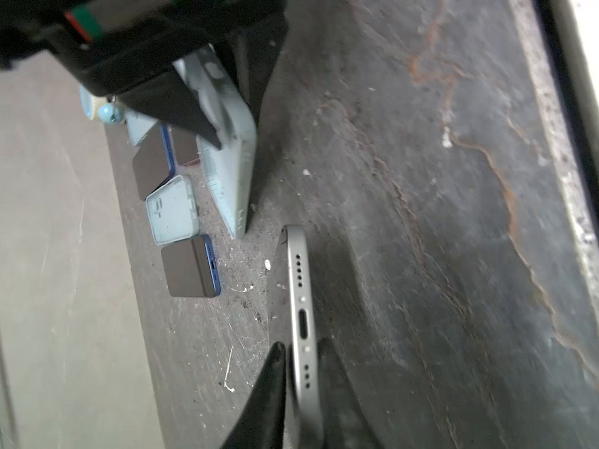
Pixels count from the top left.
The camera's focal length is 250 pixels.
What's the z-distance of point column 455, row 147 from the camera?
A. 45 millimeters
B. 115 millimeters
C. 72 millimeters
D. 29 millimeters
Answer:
B
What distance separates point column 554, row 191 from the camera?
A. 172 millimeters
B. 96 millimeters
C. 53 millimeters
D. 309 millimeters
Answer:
B
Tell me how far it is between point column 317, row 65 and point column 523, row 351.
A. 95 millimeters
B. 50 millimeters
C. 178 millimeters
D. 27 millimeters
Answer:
C
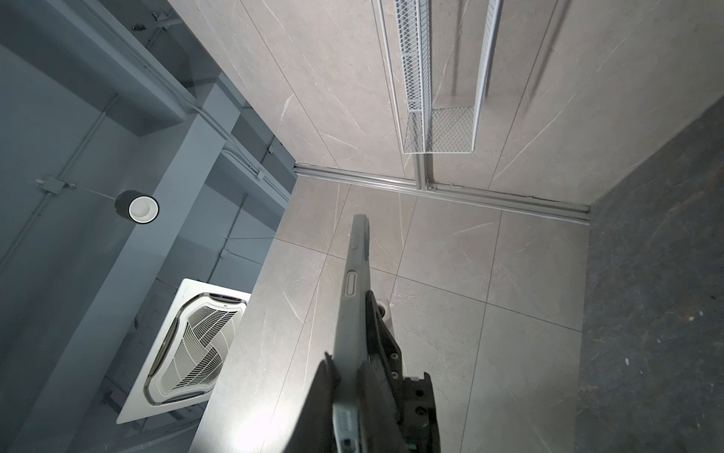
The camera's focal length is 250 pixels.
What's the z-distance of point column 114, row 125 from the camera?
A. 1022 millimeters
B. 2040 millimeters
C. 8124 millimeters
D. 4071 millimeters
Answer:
B
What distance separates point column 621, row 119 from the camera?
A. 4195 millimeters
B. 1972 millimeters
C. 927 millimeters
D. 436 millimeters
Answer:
D
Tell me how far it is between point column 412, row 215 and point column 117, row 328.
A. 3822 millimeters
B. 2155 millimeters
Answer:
B
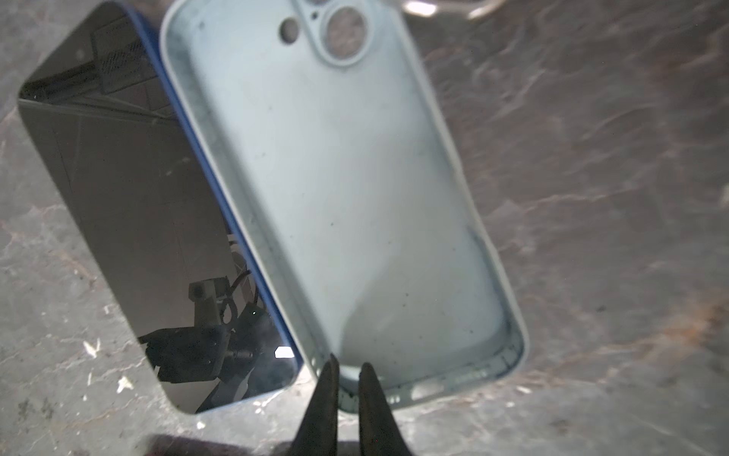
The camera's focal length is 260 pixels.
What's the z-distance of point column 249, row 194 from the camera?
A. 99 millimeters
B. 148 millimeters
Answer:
A
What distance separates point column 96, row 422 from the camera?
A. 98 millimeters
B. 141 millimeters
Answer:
B
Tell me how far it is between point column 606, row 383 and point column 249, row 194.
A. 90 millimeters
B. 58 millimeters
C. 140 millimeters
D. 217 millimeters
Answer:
C
